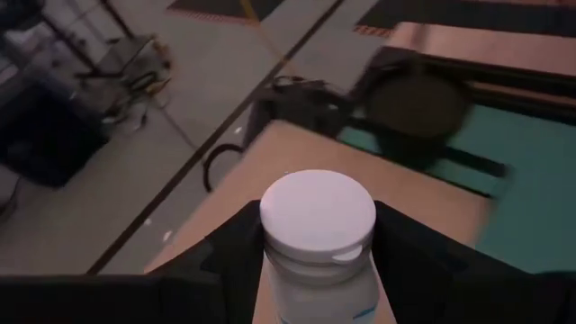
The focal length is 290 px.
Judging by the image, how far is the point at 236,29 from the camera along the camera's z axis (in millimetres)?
2565

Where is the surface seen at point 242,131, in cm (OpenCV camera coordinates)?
(-29.2, -20.1, 177.9)

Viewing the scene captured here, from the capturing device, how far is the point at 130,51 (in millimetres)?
2666

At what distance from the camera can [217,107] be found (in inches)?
78.30

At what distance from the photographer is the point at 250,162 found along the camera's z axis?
275 mm

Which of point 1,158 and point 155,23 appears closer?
point 1,158

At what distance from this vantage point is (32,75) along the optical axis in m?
1.71

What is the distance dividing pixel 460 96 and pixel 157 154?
1.87 m

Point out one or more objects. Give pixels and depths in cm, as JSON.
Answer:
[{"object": "white-capped medicine bottle", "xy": [317, 216], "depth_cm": 9.0}]

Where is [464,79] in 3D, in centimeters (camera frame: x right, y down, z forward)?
(26.5, -12.9, 43.8)

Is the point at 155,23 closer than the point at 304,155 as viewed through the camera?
No

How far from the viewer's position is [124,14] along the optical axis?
3077mm

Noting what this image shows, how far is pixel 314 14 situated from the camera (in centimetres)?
237.3

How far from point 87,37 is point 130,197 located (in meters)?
2.00

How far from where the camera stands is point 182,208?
155.3 centimetres

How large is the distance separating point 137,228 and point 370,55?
1742 mm

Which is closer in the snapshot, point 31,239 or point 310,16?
point 31,239

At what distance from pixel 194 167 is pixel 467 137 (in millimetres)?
1547
